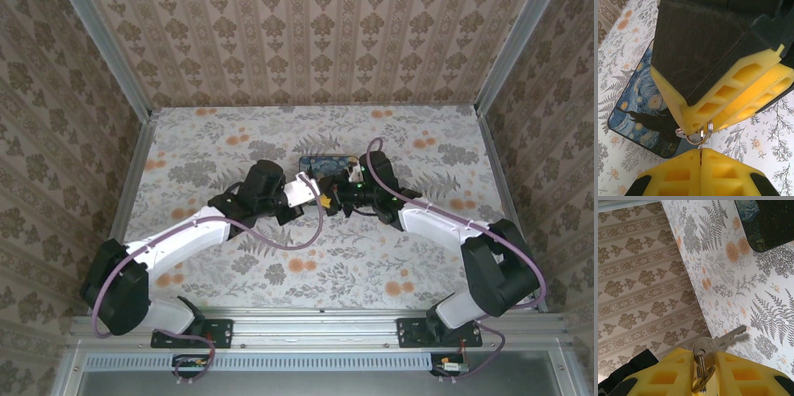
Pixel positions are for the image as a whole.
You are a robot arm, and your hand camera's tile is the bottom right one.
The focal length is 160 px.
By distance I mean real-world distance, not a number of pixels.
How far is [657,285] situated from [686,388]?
2.172 ft

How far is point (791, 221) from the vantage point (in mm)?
100

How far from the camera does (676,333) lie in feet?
2.336

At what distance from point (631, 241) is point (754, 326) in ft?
1.939

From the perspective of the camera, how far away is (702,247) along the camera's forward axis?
42.6 cm

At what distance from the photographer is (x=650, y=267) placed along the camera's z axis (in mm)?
688

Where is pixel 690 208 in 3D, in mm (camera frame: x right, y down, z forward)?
(-13, -227, 401)

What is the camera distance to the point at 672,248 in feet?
2.342

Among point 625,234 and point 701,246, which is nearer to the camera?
point 701,246

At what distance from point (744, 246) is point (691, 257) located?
0.950 ft

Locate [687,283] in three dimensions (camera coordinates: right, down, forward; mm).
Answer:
(-38, -68, 730)

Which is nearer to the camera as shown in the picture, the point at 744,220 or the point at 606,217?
the point at 744,220

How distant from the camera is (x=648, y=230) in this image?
68.6cm

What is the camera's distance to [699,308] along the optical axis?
74.1 cm

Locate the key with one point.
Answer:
(721, 341)

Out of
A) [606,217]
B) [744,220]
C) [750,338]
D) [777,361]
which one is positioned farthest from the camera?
[606,217]

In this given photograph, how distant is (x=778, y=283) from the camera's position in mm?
227

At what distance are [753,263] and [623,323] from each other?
57.8cm
